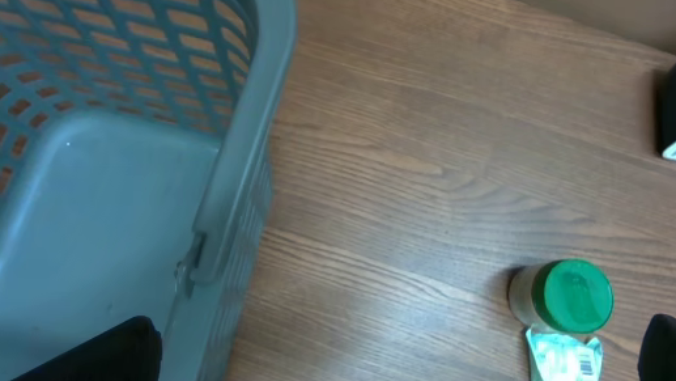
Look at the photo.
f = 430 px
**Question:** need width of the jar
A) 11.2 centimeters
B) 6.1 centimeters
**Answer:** B) 6.1 centimeters

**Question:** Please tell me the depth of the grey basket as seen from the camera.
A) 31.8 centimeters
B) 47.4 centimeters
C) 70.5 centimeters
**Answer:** A) 31.8 centimeters

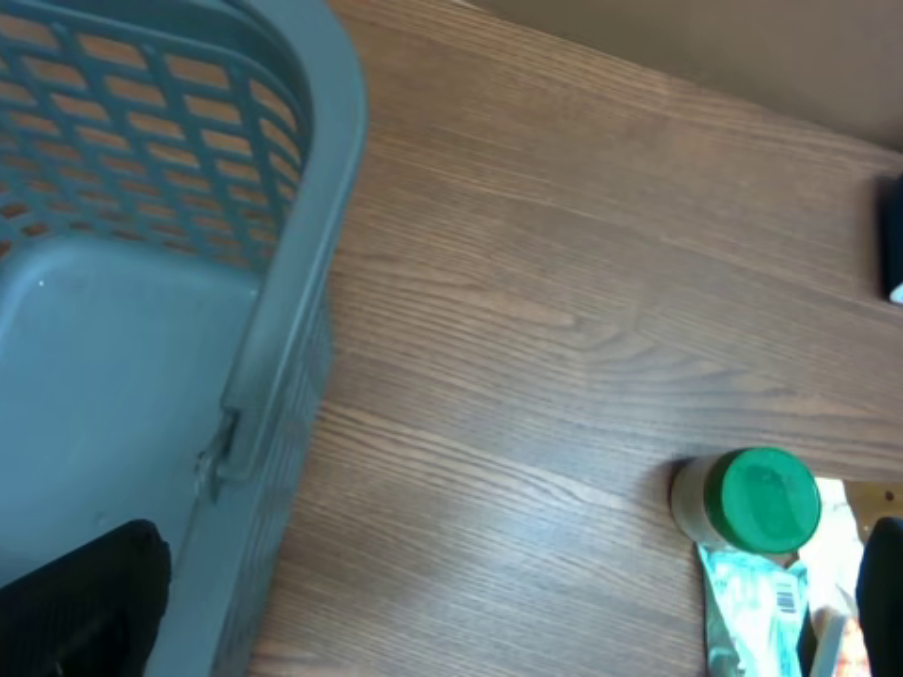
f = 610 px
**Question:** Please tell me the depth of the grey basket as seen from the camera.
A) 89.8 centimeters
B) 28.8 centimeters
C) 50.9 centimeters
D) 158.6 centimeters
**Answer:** B) 28.8 centimeters

